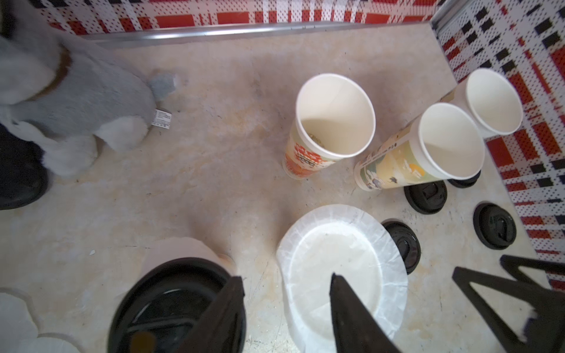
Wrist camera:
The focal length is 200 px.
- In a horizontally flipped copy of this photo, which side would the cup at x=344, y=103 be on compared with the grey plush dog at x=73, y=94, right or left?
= left
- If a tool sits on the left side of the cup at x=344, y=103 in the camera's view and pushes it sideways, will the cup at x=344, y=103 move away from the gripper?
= yes
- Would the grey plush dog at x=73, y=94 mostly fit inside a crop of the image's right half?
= no
